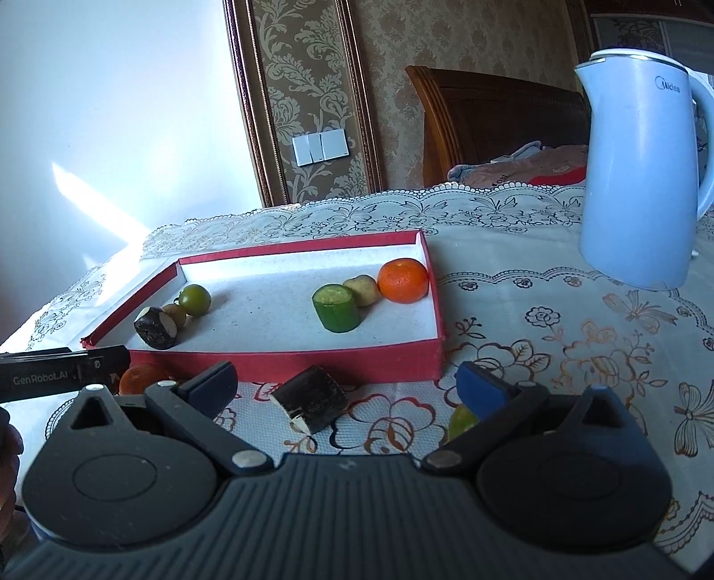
> How wide do my fingers need to spread to hold the orange near column 402, row 280? A rough figure will do.
0.04m
> Give me the depth of the wooden headboard. A rough figure will do.
1.15m
> What distance is there between the green tomato near column 194, row 299 and the wooden headboard near column 479, row 118? A rough figure will do.
1.28m
> How far into the scene is the green tomato near column 194, row 299, counting from the camera? A rough figure will do.
0.31m
